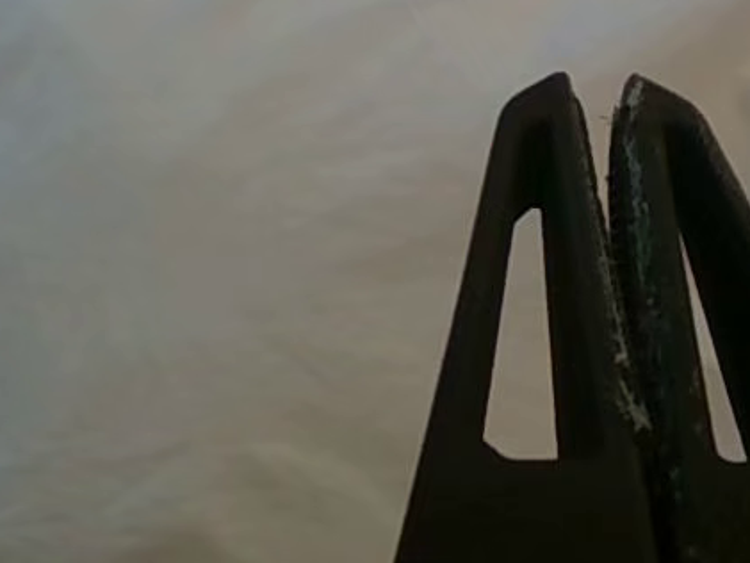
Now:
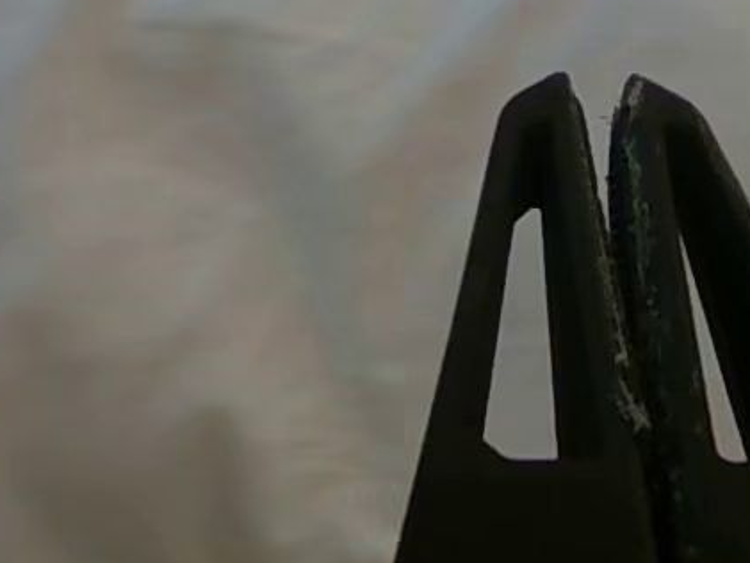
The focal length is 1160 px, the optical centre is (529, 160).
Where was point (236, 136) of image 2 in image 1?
out of view
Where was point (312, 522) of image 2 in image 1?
out of view
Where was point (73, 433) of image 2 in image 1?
out of view
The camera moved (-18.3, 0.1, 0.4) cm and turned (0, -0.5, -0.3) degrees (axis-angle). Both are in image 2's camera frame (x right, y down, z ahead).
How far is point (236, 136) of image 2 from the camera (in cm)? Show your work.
Same point in image 1: out of view, so can't triangulate
Depth ~ 34.8 cm
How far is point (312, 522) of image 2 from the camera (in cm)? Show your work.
Same point in image 1: out of view, so can't triangulate
Depth ~ 35.9 cm
